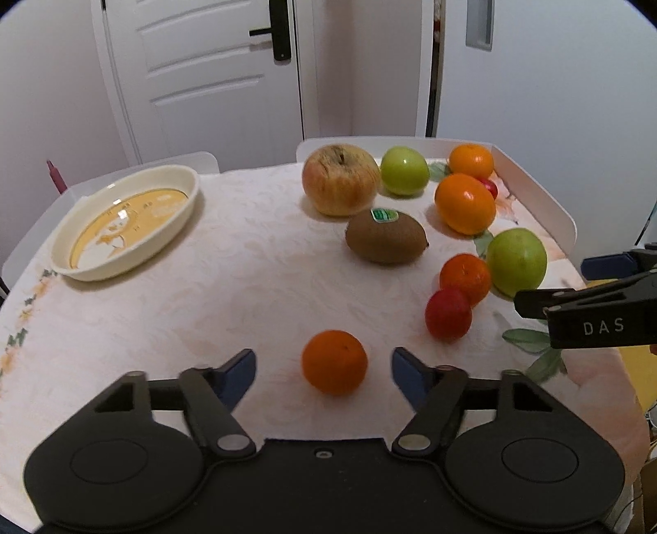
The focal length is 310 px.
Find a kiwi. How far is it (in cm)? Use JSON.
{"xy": [385, 235], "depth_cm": 22.0}
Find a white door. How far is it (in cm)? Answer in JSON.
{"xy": [205, 78], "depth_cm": 92.1}
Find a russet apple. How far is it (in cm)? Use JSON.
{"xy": [340, 178], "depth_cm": 24.7}
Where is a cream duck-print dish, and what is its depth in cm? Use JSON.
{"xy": [123, 222], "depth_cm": 30.5}
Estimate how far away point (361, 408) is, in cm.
16.2
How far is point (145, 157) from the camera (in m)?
1.126
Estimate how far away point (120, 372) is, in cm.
17.6
